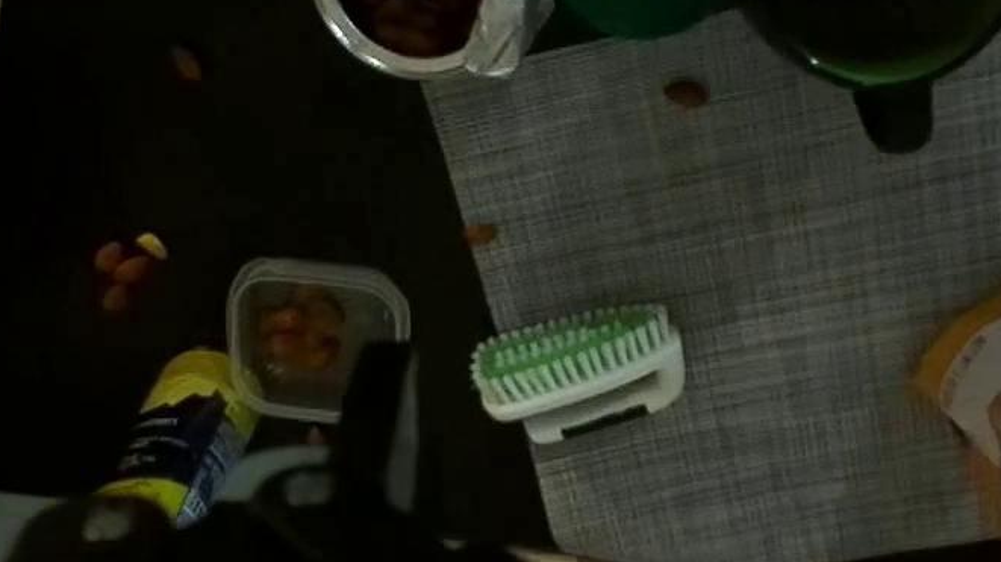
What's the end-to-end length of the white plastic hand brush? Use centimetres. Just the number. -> 10.2
